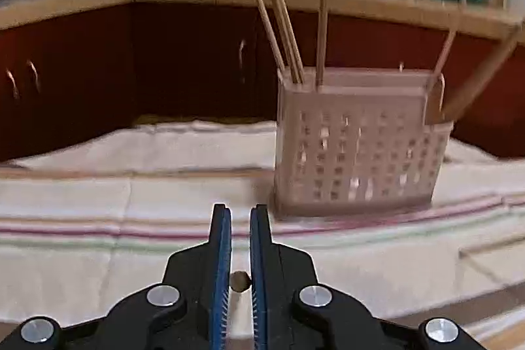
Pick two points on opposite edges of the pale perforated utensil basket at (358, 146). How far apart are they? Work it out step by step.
Real size ≈ 14.9 cm
Opposite edges: (362, 211), (364, 70)
Apparent size = √((364 - 362)² + (211 - 70)²) = 141 px
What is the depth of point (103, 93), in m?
0.966
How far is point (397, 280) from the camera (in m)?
0.320
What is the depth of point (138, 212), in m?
0.412
